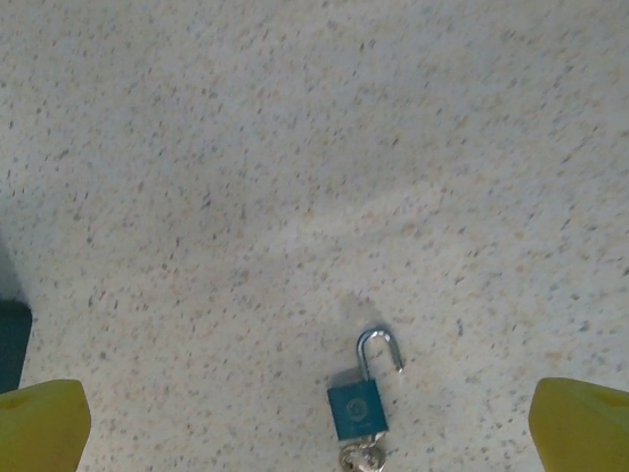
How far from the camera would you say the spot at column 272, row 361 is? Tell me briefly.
Approximately 232 mm.
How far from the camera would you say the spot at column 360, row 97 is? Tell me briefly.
Approximately 260 mm.
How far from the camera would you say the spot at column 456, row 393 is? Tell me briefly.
Approximately 219 mm.
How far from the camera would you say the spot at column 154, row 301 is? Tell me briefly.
Approximately 246 mm.
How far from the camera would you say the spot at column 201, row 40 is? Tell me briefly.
Approximately 282 mm.
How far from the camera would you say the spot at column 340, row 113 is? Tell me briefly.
Approximately 260 mm.
